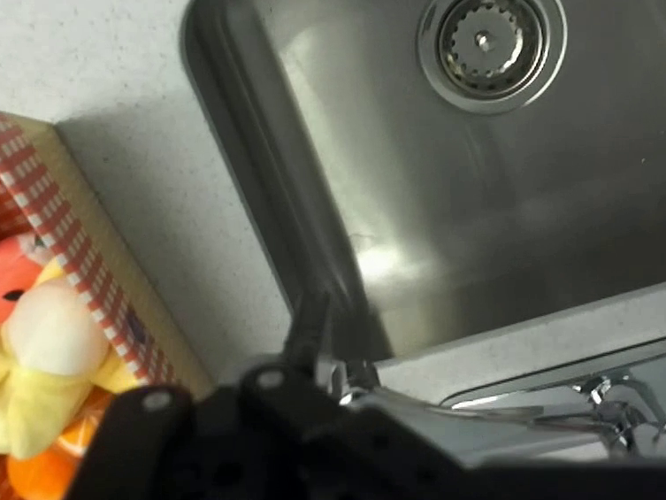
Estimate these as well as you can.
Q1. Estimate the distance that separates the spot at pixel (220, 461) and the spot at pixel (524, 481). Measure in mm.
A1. 53 mm

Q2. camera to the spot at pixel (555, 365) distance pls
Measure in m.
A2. Depth: 0.433 m.

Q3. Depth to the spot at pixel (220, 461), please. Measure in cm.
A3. I'd estimate 11.6 cm.

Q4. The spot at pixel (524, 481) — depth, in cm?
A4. About 8.9 cm.

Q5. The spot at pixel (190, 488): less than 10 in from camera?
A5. yes

